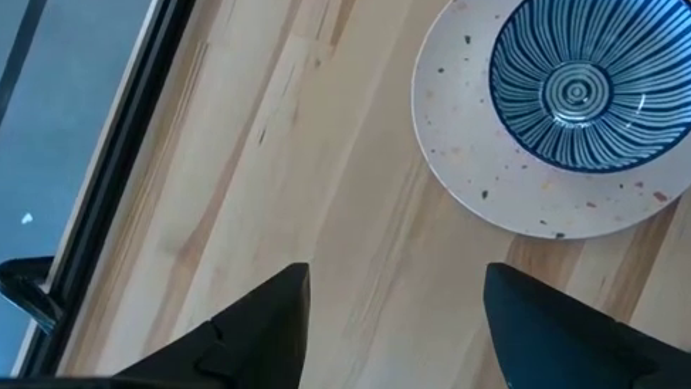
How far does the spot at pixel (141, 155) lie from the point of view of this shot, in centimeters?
The depth is 40.8 cm.

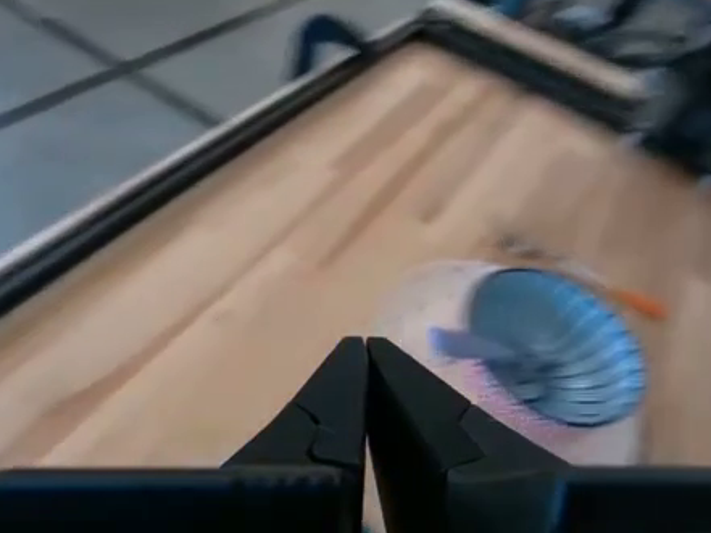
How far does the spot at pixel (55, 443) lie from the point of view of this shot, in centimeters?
The depth is 29.1 cm.

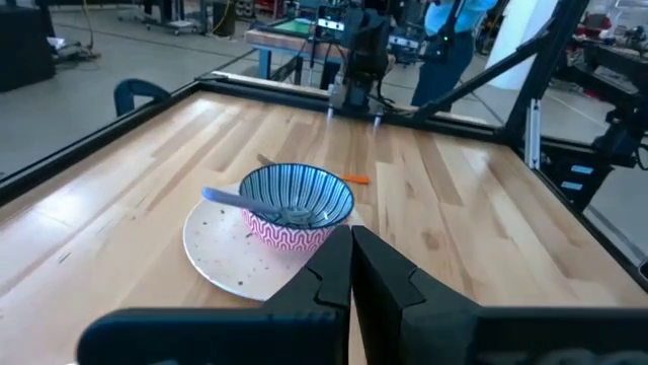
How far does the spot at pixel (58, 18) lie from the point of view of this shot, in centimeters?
The depth is 418.6 cm.

